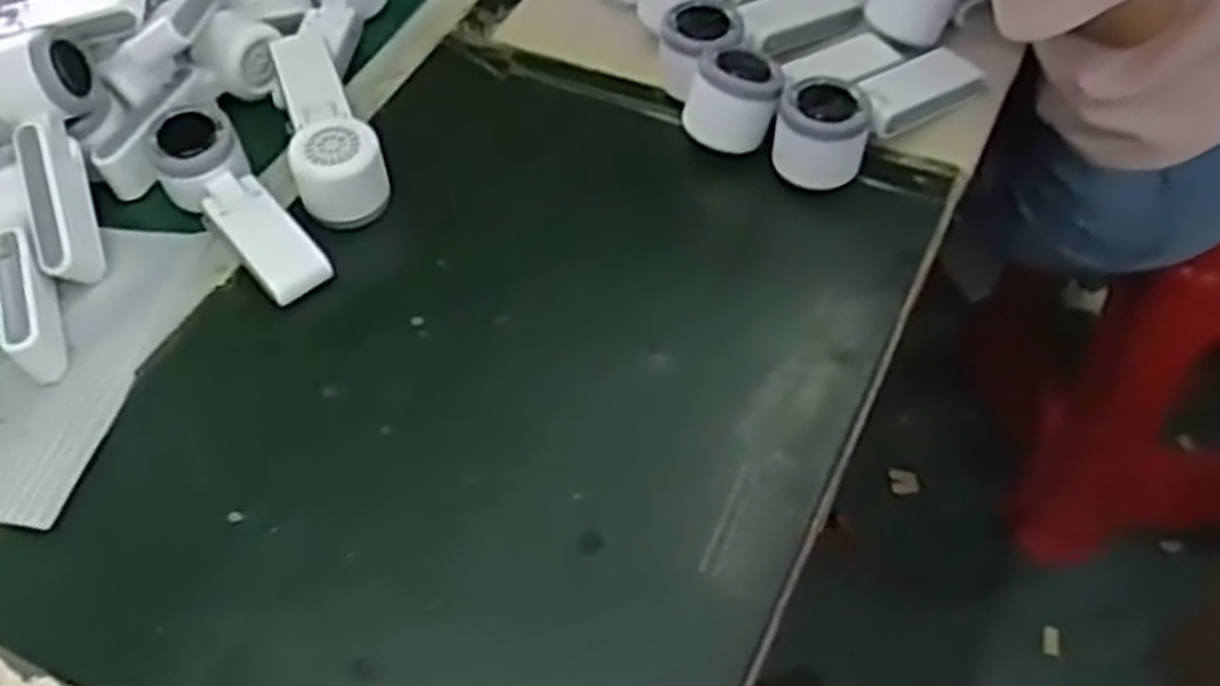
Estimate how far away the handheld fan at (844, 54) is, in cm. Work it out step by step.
Edge pixels: (688, 94), (902, 60)
Real size ≈ 14.9 cm
Size in pixels = √((902 - 688)² + (94 - 60)²) = 217 px
Focal length ≈ 1060 px
Depth = focal length × real size / size in pixels = 1060 × 14.9 / 217 = 72.8 cm
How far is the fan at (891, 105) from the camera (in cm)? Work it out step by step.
Edge pixels: (778, 171), (982, 73)
Real size ≈ 15.2 cm
Size in pixels = √((982 - 778)² + (171 - 73)²) = 226 px
Depth = focal length × real size / size in pixels = 1060 × 15.2 / 226 = 71.3 cm
